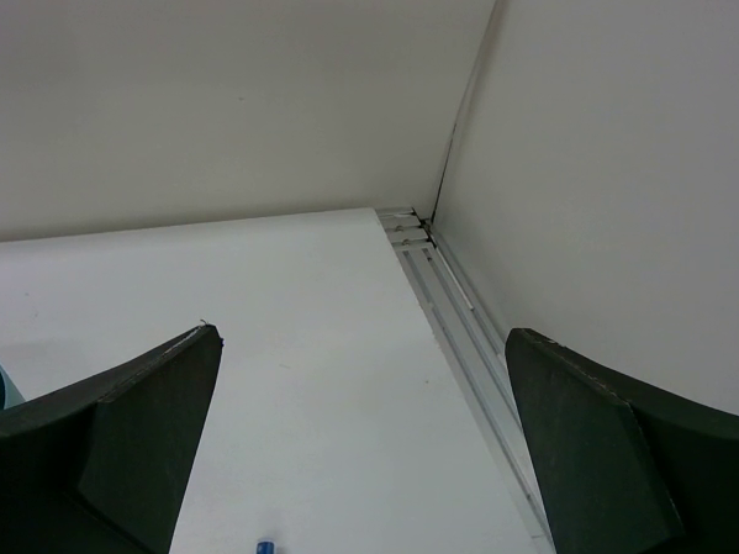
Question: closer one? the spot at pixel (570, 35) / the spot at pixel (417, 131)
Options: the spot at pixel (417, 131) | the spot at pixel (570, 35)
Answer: the spot at pixel (570, 35)

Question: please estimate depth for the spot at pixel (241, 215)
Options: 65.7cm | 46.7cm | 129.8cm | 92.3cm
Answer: 65.7cm

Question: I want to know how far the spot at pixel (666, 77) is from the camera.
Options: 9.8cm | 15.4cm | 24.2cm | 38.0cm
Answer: 38.0cm

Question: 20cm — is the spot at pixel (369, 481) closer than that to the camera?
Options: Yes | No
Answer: No

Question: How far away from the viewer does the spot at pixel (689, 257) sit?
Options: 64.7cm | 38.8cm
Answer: 38.8cm

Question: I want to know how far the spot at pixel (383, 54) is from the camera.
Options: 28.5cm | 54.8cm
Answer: 54.8cm

